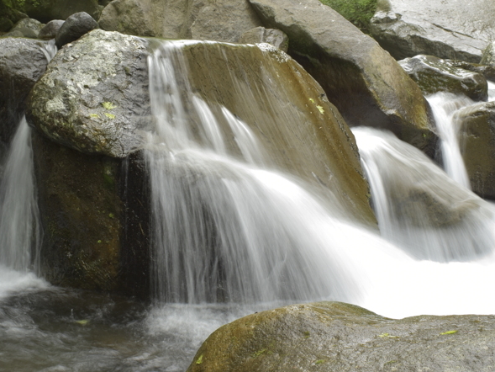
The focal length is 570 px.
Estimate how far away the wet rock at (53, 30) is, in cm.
824.2
